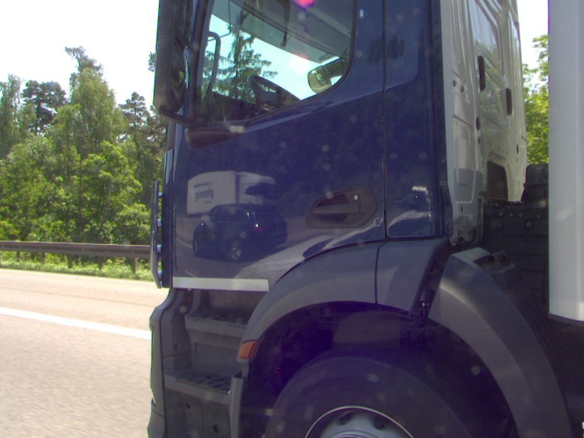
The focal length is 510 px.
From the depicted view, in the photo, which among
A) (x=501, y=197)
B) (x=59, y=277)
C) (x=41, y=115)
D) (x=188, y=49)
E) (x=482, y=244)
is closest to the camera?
(x=482, y=244)

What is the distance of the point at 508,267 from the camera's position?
221cm

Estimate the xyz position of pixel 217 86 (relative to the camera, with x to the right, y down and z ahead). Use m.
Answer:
(-0.33, -0.57, 2.27)

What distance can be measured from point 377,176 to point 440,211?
27cm

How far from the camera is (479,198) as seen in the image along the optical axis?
5.82 ft

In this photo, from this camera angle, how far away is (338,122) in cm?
200

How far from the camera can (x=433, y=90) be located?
1.81 meters

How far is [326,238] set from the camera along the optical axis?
2031mm

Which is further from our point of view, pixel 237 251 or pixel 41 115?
pixel 41 115

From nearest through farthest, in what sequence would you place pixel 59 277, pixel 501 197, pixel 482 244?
pixel 482 244, pixel 501 197, pixel 59 277

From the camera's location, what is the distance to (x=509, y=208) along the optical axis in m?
2.25

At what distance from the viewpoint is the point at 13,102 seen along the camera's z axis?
52361mm

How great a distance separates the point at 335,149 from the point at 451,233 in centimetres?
54

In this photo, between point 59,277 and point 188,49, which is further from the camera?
point 59,277

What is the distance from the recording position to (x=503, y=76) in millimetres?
2157

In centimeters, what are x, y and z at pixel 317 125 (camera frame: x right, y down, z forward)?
(10, -36, 204)

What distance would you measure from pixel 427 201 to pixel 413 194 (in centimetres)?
5

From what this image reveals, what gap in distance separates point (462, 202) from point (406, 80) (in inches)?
18.4

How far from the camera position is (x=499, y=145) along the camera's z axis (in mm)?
2021

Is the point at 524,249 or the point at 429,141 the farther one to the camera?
the point at 524,249

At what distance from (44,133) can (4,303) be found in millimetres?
50071

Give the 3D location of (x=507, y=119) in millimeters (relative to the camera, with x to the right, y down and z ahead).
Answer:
(912, -402, 2173)

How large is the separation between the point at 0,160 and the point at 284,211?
1996 inches
